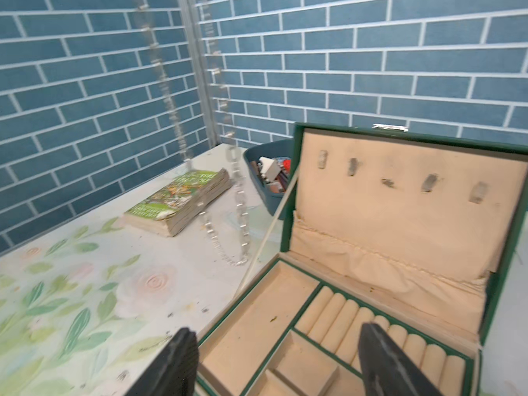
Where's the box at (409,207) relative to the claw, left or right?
right
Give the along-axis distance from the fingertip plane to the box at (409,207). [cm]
roughly 18.3 centimeters
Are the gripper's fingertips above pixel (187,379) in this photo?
yes
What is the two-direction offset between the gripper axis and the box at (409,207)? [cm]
right 14.7 centimeters, then down 5.8 centimeters
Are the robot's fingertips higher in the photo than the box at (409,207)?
no
